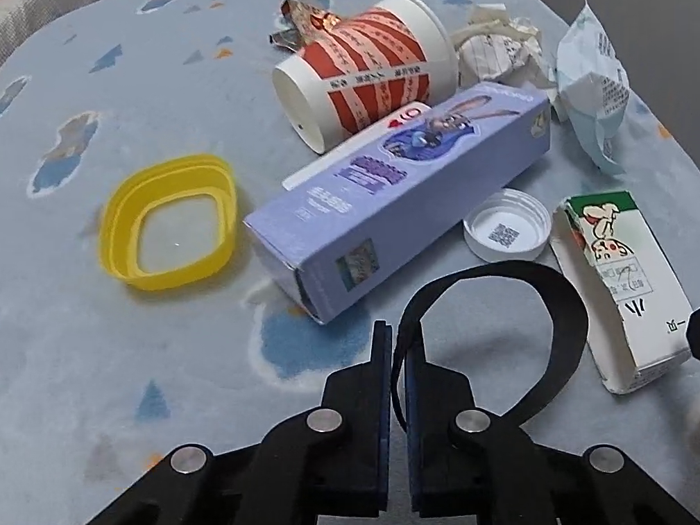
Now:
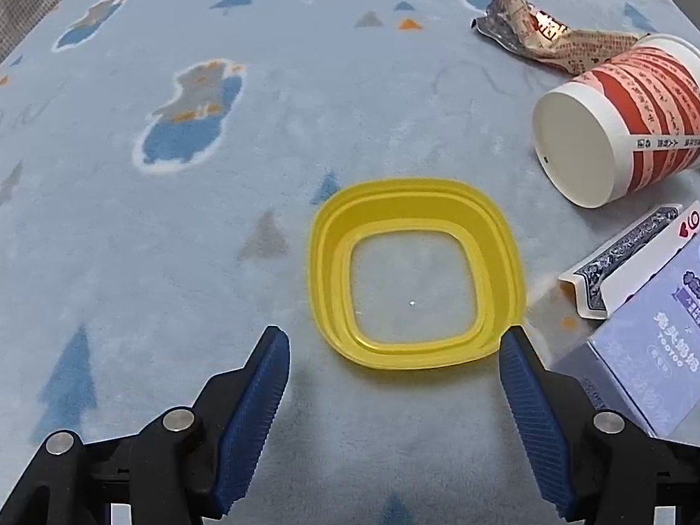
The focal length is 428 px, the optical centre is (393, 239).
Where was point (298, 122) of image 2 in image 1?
[128, 144]
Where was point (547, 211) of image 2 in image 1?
[294, 165]
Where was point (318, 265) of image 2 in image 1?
[112, 227]
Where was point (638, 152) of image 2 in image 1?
[335, 92]
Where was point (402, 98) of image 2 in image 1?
[201, 110]
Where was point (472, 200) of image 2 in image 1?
[215, 164]
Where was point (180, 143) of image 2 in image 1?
[55, 174]
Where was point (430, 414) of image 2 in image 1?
[179, 319]
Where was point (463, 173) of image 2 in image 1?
[232, 152]
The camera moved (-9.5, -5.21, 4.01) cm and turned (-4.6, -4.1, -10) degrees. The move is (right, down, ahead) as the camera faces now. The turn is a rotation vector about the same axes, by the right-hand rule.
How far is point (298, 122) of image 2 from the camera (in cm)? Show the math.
Same point in image 1: (128, 144)
Lens distortion: too large to triangulate
Depth ≈ 20.0 cm
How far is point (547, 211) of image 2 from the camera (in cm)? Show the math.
Same point in image 1: (294, 165)
Lens distortion: small
With the camera's turn undone = (294, 165) rotated by (4.6, 4.1, 10) degrees = (341, 117)
Disparity in x = 341 - 547 = -206 px
Pixels from centre = 341 - 393 = -52 px
Depth = (focal length * move right - pixels from centre * move ahead) / disparity = (428 * (-9.5) - (-52) * 4.01) / (-206) = (-4066 - (-208.52)) / (-206) = -3857.48 / (-206) = 18.7 cm
